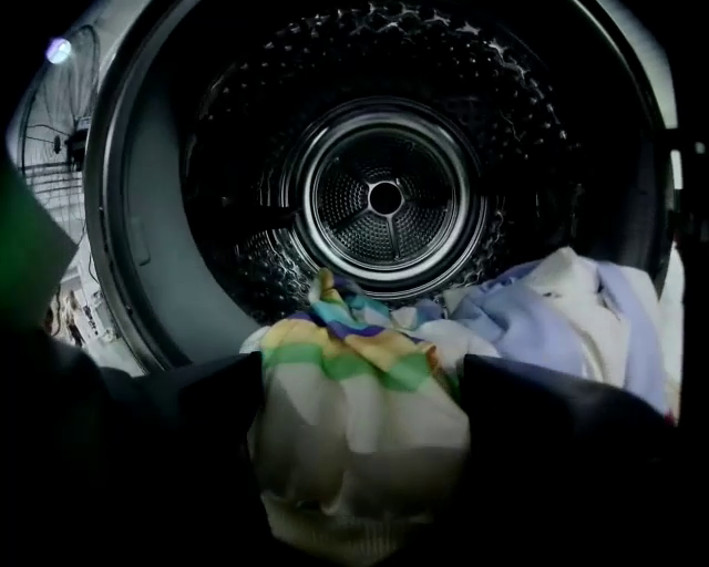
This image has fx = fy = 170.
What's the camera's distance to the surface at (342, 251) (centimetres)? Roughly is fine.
48 cm

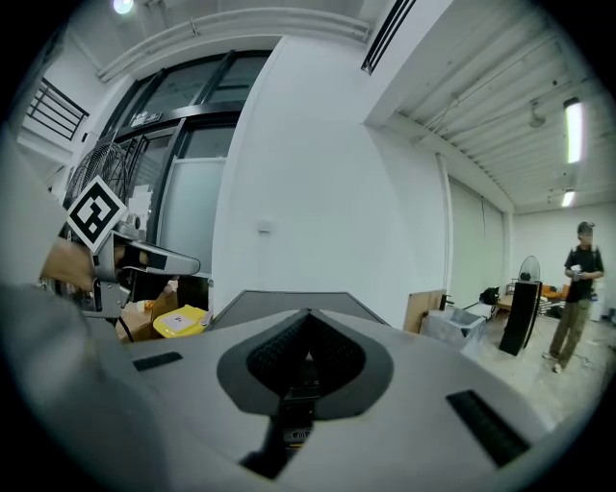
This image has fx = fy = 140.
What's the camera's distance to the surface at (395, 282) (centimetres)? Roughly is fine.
120 cm

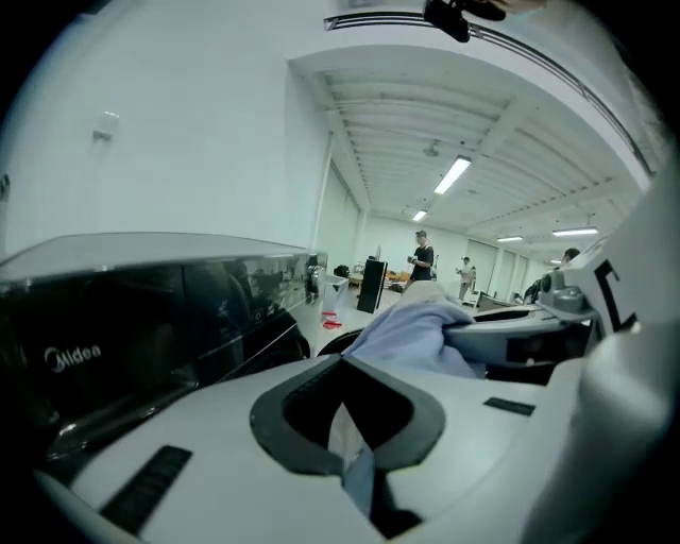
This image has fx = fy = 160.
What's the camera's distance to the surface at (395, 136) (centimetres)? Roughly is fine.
185 cm

